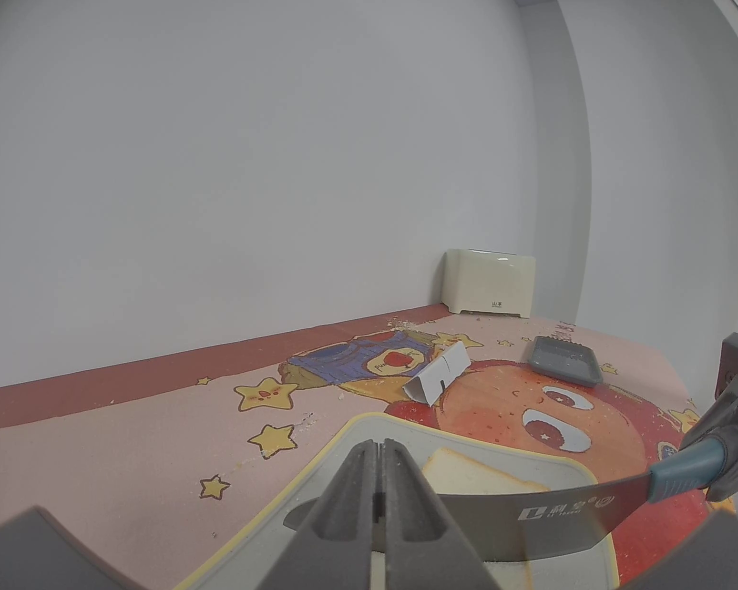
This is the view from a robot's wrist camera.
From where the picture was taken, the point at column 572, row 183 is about 1.031 m away.
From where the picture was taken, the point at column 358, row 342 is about 0.380 m away.
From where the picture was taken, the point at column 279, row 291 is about 0.392 m away.
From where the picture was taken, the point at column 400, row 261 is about 0.570 m away.
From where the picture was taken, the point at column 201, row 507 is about 0.097 m away.
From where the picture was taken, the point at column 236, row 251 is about 0.339 m away.
